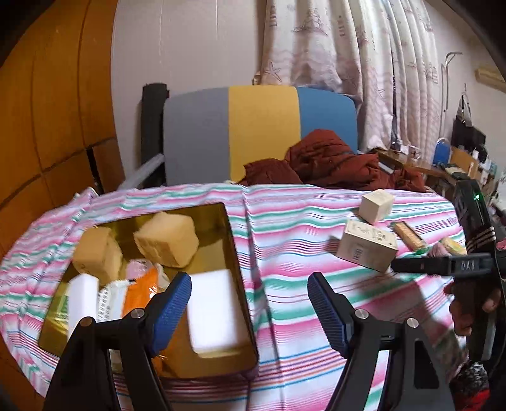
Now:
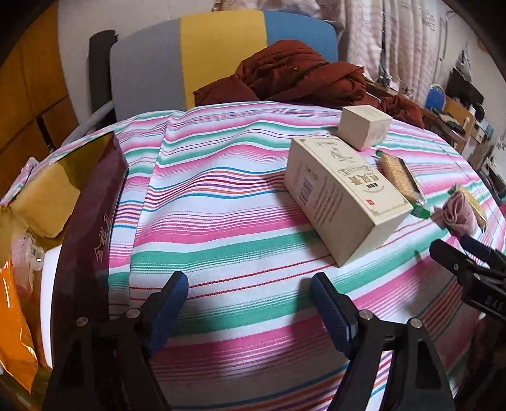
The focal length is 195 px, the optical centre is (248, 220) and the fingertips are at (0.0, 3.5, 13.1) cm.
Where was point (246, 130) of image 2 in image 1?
[303, 213]
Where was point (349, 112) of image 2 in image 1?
[366, 199]
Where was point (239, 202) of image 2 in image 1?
[312, 258]
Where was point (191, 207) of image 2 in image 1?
[287, 259]
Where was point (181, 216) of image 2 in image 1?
[284, 263]
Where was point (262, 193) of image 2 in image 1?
[321, 254]
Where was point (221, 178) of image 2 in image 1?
[298, 245]
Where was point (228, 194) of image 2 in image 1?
[305, 254]
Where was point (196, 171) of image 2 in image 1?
[281, 239]
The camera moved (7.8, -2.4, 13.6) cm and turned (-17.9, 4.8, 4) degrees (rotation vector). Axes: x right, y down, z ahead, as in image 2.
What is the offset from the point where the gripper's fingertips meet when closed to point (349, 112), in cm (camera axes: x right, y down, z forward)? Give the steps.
Same point in image 1: (366, 199)
Lens distortion: too large to triangulate
Depth ≈ 21.5 cm
Right of the camera ≈ 14.2 cm
Down from the camera ≈ -15.2 cm
Offset = (right, down, depth) - fingertips = (14.2, -15.2, 21.5) - (0.0, 3.5, 13.1) = (14.2, -18.7, 8.4) cm
If I closed now, would that point be between the fingertips? no
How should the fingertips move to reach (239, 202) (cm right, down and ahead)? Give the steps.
Same point in image 1: (312, 258)
Lens distortion: too large to triangulate
Depth ≈ 16.0 cm
Right of the camera = (x - centre x) · depth / focal length = (239 - 248) · 16.0 / 195 = -0.7 cm
Down from the camera = (y - centre y) · depth / focal length = (202 - 220) · 16.0 / 195 = -1.5 cm
Offset = (right, down, depth) - fingertips = (-0.7, -1.5, 16.0) - (0.0, 3.5, 13.1) = (-0.7, -5.0, 2.9) cm
If I closed now, would that point be between the fingertips? no
